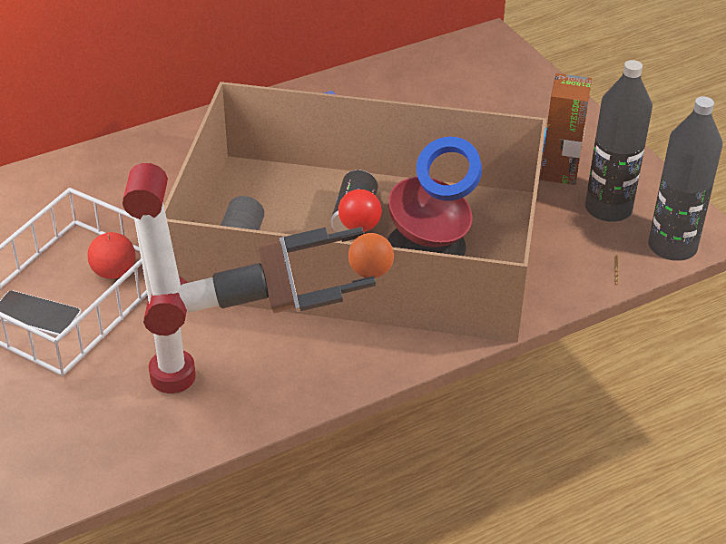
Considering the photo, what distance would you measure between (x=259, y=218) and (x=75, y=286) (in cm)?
33.6

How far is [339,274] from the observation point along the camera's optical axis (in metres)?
2.183

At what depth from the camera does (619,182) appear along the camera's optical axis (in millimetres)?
2383

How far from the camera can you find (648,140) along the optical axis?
3.677 meters

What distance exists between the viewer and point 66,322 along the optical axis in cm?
222.8

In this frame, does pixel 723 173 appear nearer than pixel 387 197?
No

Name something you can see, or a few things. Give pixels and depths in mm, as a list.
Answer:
- box (565, 128): 2440 mm
- bottle (686, 184): 2253 mm

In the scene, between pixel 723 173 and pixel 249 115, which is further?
pixel 723 173

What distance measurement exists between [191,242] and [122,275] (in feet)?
0.578

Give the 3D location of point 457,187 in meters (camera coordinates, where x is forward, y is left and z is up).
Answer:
(2.351, -0.166, 0.149)

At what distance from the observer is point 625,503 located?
2761mm

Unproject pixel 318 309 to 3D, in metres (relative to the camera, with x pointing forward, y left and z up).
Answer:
(2.246, 0.074, -0.063)

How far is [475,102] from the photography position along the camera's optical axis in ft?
8.906

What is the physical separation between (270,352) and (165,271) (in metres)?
0.340

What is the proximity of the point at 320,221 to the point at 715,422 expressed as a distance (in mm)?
1066

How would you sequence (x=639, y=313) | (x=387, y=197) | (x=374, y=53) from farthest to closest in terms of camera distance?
(x=639, y=313) → (x=374, y=53) → (x=387, y=197)

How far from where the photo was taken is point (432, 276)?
215.1 centimetres

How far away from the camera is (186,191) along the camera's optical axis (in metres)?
2.305
